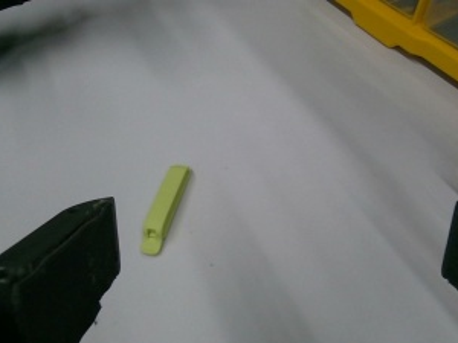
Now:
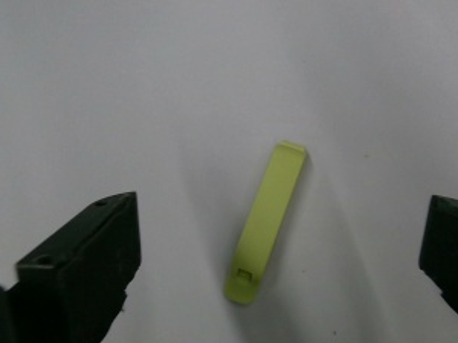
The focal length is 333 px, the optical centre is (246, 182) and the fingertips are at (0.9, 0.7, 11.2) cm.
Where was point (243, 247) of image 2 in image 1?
[149, 219]
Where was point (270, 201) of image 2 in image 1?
[165, 191]
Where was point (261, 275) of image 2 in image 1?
[162, 232]
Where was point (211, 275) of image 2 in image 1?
[132, 243]
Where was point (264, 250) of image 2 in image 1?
[162, 217]
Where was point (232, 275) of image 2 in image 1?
[143, 235]
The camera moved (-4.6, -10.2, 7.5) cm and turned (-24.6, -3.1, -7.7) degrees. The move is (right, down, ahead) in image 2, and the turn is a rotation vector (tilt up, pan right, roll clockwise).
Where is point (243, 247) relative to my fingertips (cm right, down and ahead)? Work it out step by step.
Same point in image 1: (149, 219)
Lens distortion: small
Corrected for the turn = (149, 219) rotated by (24.6, 3.1, 7.7) degrees = (170, 60)
Disparity in y = 60 - 247 = -187 px
Pixels from centre = 60 - 182 = -122 px
Depth = (focal length * move down - pixels from centre * move ahead) / disparity = (333 * (-10.2) - (-122) * 7.5) / (-187) = (-3396.6 - (-915)) / (-187) = -2481.6 / (-187) = 13.3 cm
Right of the camera = (x - centre x) * depth / focal length = (243 - 246) * 13.3 / 333 = -0.1 cm
Down from the camera = (y - centre y) * depth / focal length = (247 - 182) * 13.3 / 333 = 2.6 cm
Offset = (right, down, depth) - fingertips = (-0.1, 2.6, 13.3) - (0.9, 0.7, 11.2) = (-1.0, 1.9, 2.1) cm
Between the fingers? no
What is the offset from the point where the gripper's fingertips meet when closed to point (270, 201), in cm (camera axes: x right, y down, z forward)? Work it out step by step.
Same point in image 1: (165, 191)
Lens distortion: small
Corrected for the turn = (165, 191) rotated by (24.6, 3.1, 7.7) degrees = (187, 30)
Disparity in y = 30 - 201 = -171 px
Pixels from centre = 30 - 182 = -152 px
Depth = (focal length * move down - pixels from centre * move ahead) / disparity = (333 * (-10.2) - (-152) * 7.5) / (-171) = (-3396.6 - (-1140)) / (-171) = -2256.6 / (-171) = 13.2 cm
Right of the camera = (x - centre x) * depth / focal length = (270 - 246) * 13.2 / 333 = 1.0 cm
Down from the camera = (y - centre y) * depth / focal length = (201 - 182) * 13.2 / 333 = 0.8 cm
Offset = (right, down, depth) - fingertips = (1.0, 0.8, 13.2) - (0.9, 0.7, 11.2) = (0.1, 0.1, 2.0) cm
Between the fingers? no
